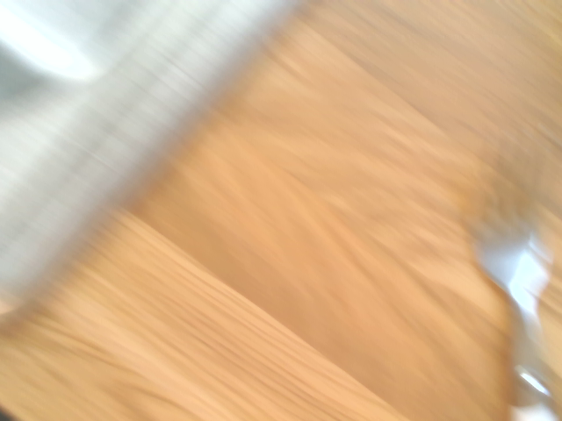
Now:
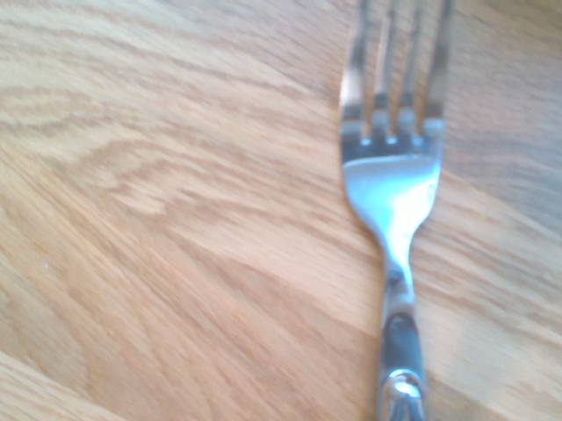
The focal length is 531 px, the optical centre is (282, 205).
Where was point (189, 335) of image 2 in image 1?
[400, 326]
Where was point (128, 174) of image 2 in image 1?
[378, 217]
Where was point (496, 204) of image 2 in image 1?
out of view
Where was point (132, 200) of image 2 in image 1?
[377, 234]
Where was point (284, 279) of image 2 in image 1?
[469, 298]
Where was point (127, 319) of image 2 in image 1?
[362, 310]
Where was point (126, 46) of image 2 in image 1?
[392, 135]
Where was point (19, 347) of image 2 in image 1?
[289, 319]
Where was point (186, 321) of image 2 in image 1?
[400, 317]
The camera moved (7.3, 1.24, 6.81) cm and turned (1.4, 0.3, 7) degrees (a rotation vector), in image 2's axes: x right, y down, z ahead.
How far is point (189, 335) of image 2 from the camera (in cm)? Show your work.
Match in image 1: (400, 326)
Lens distortion: small
With the camera's turn undone = (400, 326) rotated by (-1.4, -0.3, -7) degrees = (412, 324)
Parallax in x = 412 - 189 = 223 px
Pixels from centre = 412 - 282 = 130 px
Depth = (focal length * move right - pixels from centre * move ahead) / parallax = (531 * 7.3 - 130 * 6.81) / 223 = (3876.3 - 885.3) / 223 = 2991 / 223 = 13.4 cm
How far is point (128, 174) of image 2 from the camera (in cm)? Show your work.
Match in image 1: (378, 217)
Lens distortion: small
With the camera's turn undone = (378, 217) rotated by (-1.4, -0.3, -7) degrees = (377, 218)
Parallax in x = 377 - 128 = 249 px
Pixels from centre = 377 - 282 = 95 px
Depth = (focal length * move right - pixels from centre * move ahead) / parallax = (531 * 7.3 - 95 * 6.81) / 249 = (3876.3 - 646.95) / 249 = 3229.35 / 249 = 13.0 cm
